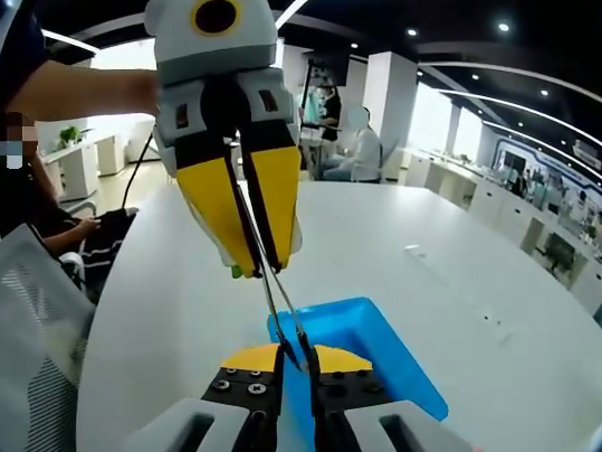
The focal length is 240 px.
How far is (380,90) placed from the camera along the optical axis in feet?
11.515

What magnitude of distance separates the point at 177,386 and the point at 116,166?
4.101 meters

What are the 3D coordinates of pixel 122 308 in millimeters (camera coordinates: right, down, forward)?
(-240, 106, 236)

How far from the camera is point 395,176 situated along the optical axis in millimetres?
4097

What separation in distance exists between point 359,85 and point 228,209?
4.784 meters

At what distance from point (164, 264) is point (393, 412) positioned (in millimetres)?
379

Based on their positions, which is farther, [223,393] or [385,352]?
[385,352]

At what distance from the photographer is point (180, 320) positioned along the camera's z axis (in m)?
0.246

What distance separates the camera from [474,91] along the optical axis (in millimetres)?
3437

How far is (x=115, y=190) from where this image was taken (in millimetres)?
2346

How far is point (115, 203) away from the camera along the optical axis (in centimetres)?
203.9

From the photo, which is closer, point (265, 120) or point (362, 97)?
point (265, 120)

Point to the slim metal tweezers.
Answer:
(260, 265)

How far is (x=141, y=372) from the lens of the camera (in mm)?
169

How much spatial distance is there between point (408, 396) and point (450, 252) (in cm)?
43.4

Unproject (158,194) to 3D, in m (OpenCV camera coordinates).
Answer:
(-0.411, -0.097, 0.589)

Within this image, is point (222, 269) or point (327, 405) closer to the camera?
point (327, 405)

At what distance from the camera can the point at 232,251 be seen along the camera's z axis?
7.9cm
